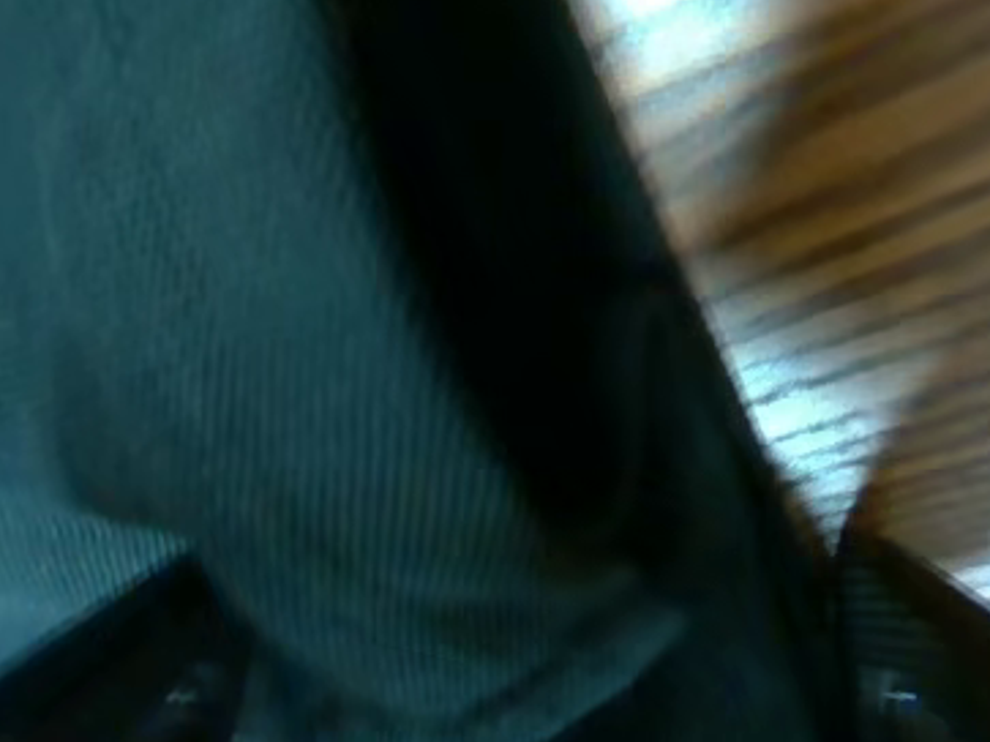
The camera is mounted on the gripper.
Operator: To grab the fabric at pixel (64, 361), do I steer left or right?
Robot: I'd say left.
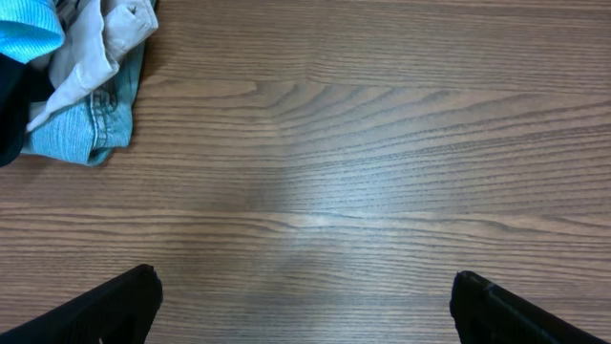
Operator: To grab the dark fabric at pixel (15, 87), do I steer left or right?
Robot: I'd say left.
